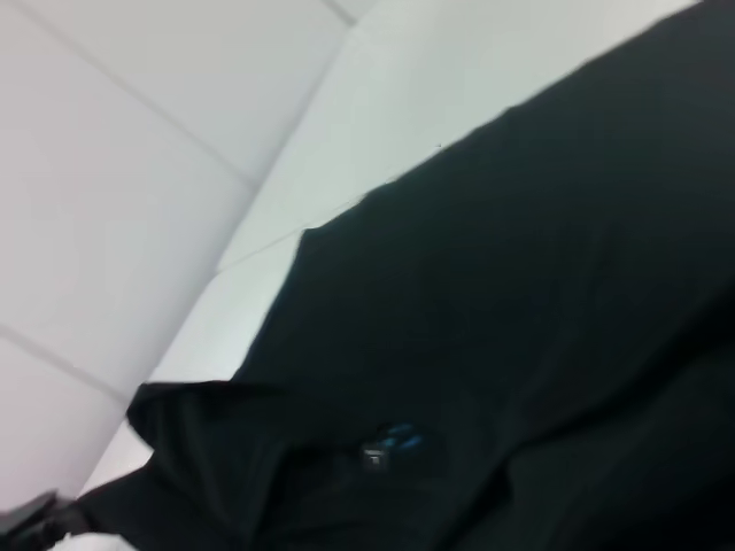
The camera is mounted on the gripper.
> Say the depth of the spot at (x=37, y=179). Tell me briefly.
Close to 0.938 m.
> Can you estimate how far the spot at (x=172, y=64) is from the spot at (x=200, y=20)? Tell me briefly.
Approximately 0.095 m.
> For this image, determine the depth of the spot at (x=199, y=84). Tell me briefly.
The camera is 1.091 m from the spot at (x=199, y=84).
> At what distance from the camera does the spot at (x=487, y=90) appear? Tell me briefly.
Depth: 0.608 m.
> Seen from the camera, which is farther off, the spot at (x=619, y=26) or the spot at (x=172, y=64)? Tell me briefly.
It would be the spot at (x=172, y=64).
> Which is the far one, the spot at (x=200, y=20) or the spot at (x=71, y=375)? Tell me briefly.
Farther: the spot at (x=200, y=20)
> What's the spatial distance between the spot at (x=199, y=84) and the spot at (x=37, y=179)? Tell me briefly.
~0.290 m
